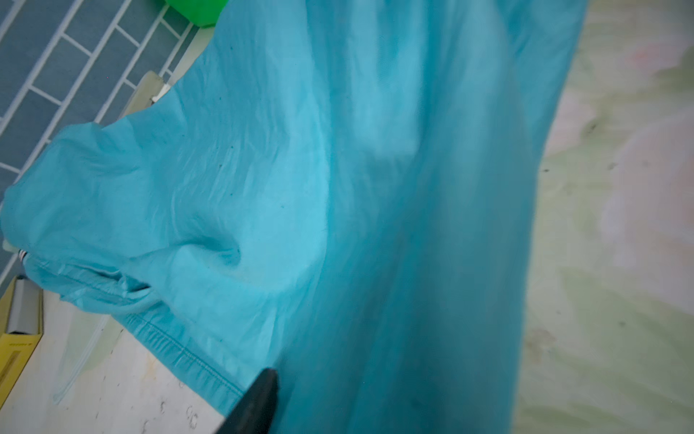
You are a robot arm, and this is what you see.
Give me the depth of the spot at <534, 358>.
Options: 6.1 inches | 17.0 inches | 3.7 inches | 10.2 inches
3.7 inches
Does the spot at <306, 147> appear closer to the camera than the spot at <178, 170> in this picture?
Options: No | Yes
Yes
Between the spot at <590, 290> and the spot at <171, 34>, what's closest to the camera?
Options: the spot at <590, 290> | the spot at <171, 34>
the spot at <590, 290>
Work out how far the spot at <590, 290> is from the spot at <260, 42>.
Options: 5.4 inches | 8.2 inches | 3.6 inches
8.2 inches
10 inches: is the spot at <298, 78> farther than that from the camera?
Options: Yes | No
No
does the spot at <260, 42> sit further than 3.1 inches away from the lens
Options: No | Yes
Yes
